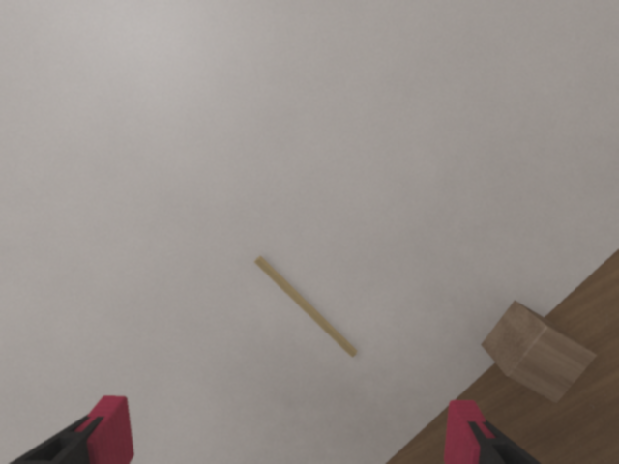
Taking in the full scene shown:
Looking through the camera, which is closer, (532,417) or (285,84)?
(285,84)

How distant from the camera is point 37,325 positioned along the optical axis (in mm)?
200

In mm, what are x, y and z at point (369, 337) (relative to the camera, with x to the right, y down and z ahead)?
(30, 53, 204)

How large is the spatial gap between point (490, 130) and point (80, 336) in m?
0.219

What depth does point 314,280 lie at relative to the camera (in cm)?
19.6

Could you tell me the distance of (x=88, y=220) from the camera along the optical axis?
0.188 metres

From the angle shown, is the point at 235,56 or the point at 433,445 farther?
the point at 433,445

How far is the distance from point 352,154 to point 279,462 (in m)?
0.170

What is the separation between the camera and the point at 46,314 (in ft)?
0.652

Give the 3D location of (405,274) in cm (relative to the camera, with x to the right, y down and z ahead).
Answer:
(4.7, 2.0, 19.6)

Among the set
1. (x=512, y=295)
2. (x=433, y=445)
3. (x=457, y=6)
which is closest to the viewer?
(x=457, y=6)

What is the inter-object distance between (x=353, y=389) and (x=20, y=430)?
0.177 m

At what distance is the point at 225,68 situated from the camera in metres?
0.172

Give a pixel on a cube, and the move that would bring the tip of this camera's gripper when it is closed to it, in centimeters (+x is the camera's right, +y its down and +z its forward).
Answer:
(537, 352), offset (10.5, -0.5, 5.8)

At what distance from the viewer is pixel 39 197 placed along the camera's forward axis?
0.606 feet

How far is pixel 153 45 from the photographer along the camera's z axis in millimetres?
170

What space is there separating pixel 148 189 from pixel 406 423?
0.582ft

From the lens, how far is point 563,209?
0.189m
